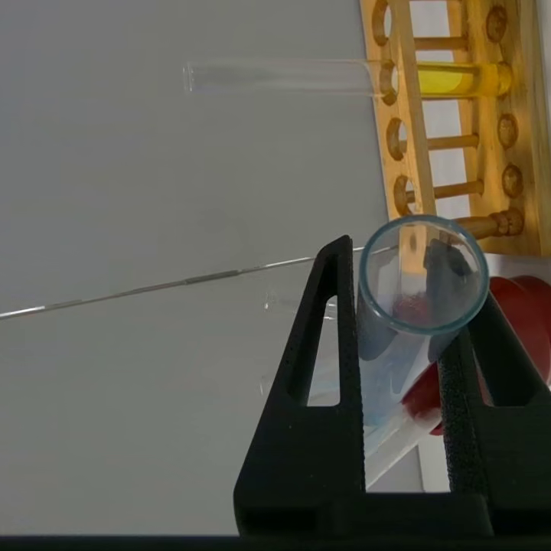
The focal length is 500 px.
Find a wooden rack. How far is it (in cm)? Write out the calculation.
Position in the image: (508, 186)
Endpoints: (378, 134), (546, 120)
Apparent size = √((546 - 378)² + (134 - 120)²) = 169 px
Physical size ≈ 9.5 cm
Depth = focal length · physical size / apparent size = 500 · 9.5 / 169 = 28.1 cm
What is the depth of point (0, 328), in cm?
37.6
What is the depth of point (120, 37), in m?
0.39
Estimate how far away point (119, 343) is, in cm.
41.0
